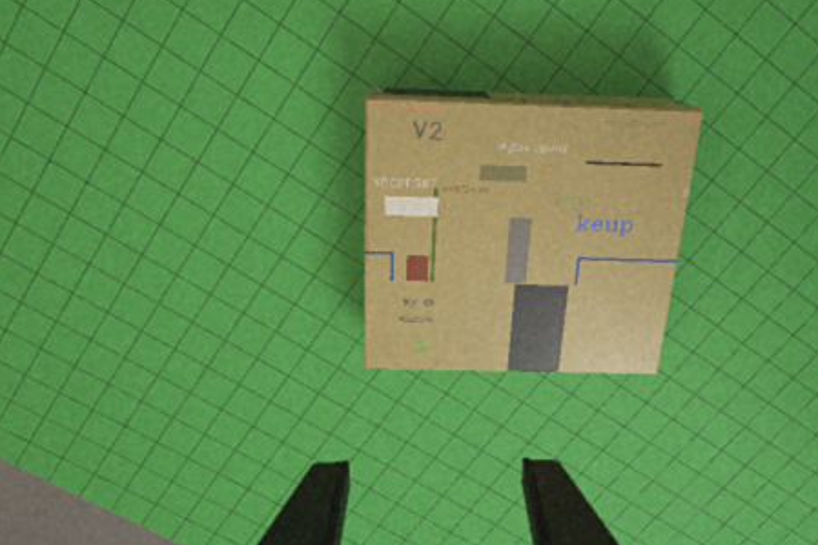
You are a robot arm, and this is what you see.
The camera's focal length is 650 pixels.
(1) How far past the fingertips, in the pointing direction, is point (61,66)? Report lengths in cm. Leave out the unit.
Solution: 12.4
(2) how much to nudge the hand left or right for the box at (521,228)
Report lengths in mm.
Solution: 31 to the right
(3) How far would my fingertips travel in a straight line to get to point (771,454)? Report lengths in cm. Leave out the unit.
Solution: 22.5
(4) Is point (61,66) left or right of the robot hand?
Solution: left
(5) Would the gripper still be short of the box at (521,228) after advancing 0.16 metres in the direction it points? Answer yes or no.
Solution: no
